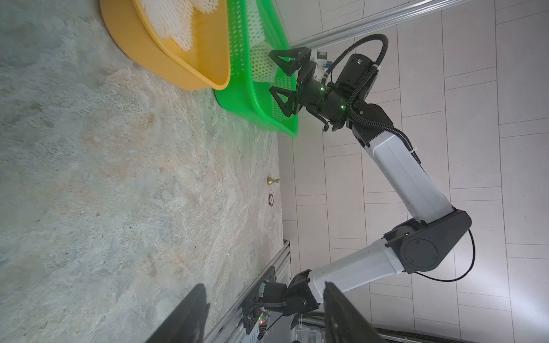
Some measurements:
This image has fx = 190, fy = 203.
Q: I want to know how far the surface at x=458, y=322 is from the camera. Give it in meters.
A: 0.592 meters.
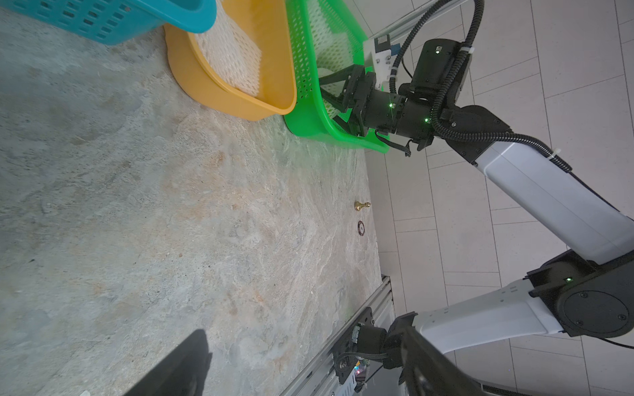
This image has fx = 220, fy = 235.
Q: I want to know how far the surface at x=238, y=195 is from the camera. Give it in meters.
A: 0.292 meters.
